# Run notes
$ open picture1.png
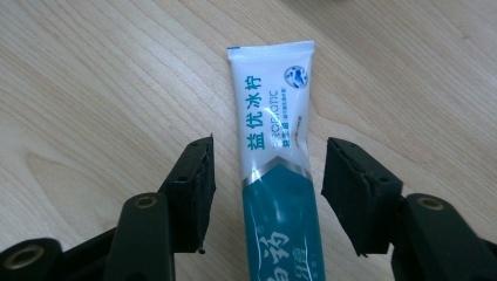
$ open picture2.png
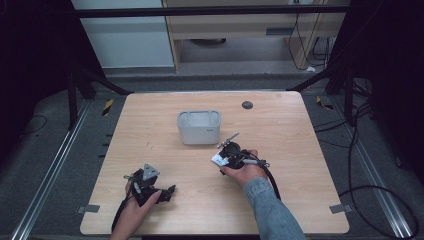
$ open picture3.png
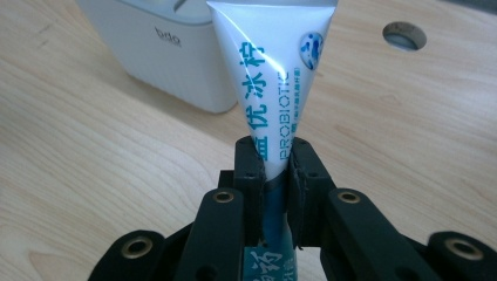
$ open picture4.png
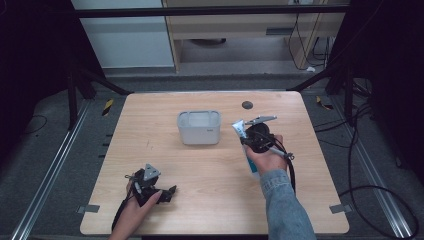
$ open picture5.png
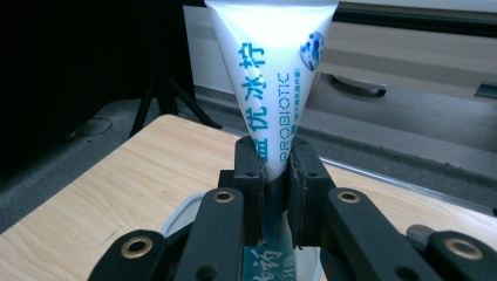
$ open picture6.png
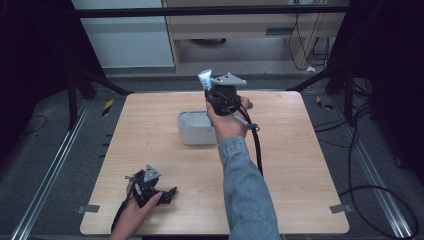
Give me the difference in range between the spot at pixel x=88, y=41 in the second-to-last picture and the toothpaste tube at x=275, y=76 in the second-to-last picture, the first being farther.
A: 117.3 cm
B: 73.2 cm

A

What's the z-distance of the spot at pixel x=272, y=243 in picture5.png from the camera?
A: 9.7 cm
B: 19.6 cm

A

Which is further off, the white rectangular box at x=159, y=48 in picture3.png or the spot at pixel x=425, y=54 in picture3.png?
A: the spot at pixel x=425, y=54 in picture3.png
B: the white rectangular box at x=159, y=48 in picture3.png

A

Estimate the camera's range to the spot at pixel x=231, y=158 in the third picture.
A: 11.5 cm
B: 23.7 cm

B

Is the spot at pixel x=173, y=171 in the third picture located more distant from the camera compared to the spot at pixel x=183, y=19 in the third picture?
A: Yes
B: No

A

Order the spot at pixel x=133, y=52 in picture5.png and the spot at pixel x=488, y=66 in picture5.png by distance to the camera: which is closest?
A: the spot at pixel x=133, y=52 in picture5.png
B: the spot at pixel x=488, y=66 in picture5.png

B

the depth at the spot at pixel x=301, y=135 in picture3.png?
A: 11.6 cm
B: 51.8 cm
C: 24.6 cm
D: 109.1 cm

C

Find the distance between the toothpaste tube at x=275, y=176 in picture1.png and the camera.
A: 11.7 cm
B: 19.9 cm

A

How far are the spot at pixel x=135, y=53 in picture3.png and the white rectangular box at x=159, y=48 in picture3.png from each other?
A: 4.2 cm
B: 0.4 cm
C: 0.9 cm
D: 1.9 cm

A

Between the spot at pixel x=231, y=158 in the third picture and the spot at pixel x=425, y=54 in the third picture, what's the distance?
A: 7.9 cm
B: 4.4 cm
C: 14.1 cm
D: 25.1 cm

D

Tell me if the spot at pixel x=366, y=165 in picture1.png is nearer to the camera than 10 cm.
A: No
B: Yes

B

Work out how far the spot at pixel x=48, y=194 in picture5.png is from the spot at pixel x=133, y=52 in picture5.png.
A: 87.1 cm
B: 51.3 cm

A

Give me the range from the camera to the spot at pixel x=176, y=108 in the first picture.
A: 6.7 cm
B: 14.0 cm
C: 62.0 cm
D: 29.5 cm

B

